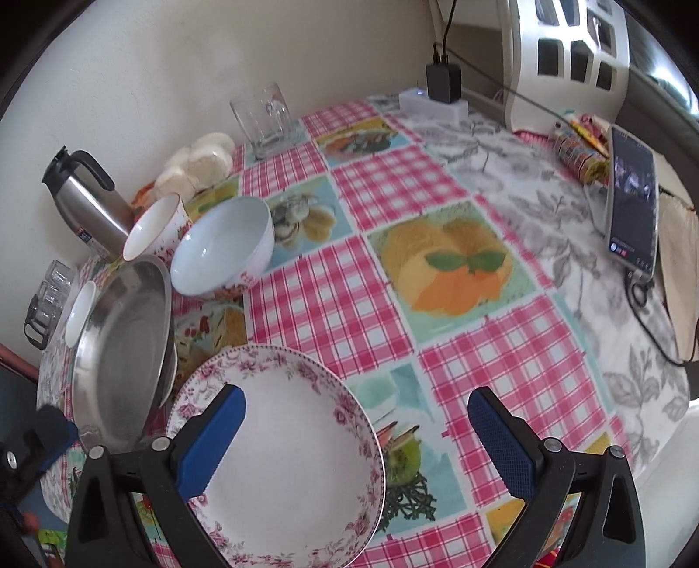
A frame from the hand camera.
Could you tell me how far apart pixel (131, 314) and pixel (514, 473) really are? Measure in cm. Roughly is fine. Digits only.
37
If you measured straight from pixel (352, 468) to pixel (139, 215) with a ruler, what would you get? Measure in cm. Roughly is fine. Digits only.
52
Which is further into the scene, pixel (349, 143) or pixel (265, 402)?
pixel (349, 143)
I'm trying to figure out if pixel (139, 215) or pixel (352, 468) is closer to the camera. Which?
pixel (352, 468)
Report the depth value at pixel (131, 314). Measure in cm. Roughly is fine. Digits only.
24
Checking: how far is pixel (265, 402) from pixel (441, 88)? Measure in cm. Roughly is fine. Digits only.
45
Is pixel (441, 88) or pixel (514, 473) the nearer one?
pixel (514, 473)
